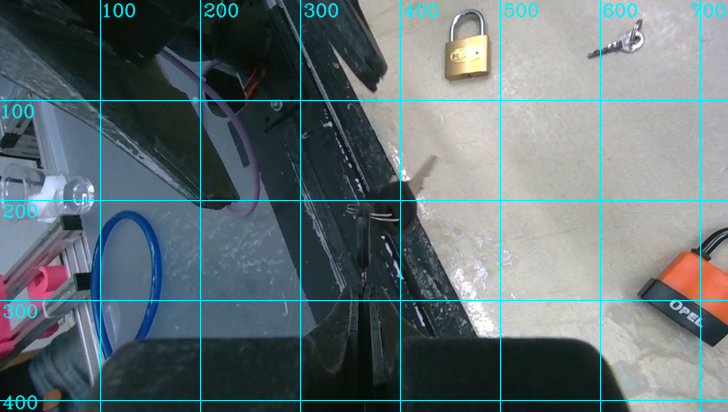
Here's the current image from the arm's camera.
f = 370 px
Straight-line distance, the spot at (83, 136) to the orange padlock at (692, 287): 83 centimeters.
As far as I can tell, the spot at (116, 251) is 58 centimeters from the camera.
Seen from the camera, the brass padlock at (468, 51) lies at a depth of 31 centimeters.
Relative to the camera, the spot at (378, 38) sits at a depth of 37 centimeters.
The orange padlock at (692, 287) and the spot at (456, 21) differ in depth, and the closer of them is the orange padlock at (692, 287).
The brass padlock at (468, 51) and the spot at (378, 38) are 10 centimeters apart.
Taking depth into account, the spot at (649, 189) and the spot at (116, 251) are 68 centimeters apart.
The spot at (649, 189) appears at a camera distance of 26 centimeters.
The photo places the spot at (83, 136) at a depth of 64 centimeters.
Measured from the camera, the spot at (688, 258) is 24 centimeters away.
